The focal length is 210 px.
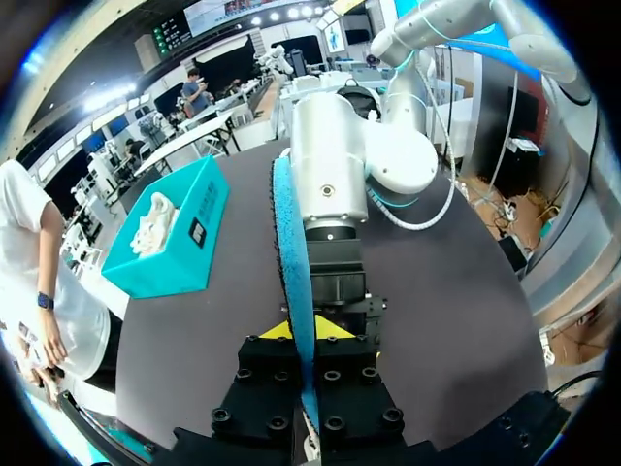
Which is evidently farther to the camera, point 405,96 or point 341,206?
point 405,96

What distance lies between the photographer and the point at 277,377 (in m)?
0.066

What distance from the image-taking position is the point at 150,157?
173.1 centimetres

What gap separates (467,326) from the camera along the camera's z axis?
23.8cm

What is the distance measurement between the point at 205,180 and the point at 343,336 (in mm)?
523

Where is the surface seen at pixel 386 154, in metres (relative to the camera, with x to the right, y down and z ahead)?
(0.101, -0.107, 0.236)

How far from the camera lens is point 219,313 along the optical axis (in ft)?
1.164

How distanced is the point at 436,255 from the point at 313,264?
280 mm

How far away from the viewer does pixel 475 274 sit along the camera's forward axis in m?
0.287

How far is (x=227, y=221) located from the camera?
52.4 cm

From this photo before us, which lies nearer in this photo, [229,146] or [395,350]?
[395,350]

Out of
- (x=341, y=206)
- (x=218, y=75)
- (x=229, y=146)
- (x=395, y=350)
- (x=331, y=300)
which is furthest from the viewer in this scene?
(x=218, y=75)

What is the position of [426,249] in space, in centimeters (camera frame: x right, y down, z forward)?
(22.7, 2.1, 34.9)

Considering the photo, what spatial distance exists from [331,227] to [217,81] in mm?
6065

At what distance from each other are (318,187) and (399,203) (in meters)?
0.158

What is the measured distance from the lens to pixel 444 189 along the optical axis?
0.433m

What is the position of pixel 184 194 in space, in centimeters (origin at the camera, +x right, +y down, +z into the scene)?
(-43.1, -15.1, 61.2)

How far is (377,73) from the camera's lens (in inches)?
55.99

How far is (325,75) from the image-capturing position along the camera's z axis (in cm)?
146.2

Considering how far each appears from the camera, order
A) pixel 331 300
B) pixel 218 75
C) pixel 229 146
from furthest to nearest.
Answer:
pixel 218 75 > pixel 229 146 > pixel 331 300

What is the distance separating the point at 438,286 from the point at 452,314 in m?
0.057

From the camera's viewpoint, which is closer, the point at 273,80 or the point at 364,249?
the point at 364,249

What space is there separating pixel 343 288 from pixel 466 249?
32.3 centimetres
